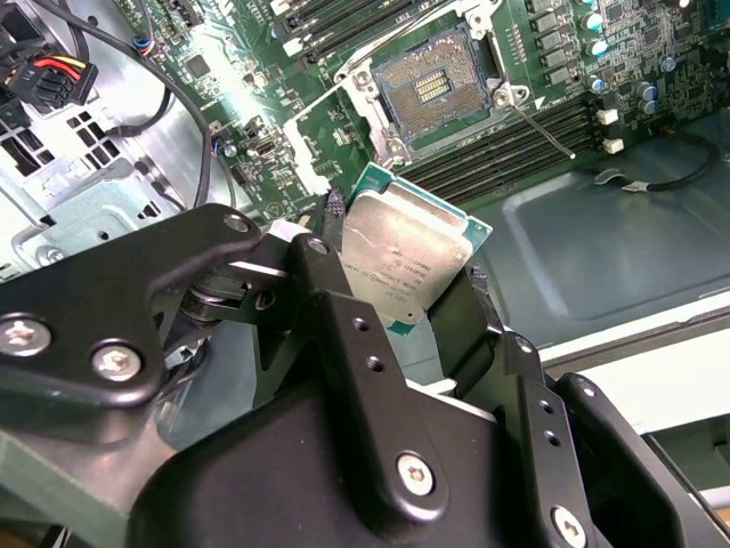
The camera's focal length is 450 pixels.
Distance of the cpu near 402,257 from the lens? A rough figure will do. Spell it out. One hundred fifty-two millimetres
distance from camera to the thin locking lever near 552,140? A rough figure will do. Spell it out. Two hundred eighty-eight millimetres
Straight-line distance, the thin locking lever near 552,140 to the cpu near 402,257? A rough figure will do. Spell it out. One hundred ninety-one millimetres
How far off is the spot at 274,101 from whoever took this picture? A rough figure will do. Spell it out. Two hundred eighty millimetres
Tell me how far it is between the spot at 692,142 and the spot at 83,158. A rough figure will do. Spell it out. Three hundred sixty millimetres
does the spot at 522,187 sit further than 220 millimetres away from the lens Yes
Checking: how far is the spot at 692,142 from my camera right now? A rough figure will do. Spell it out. Two hundred fifty-six millimetres
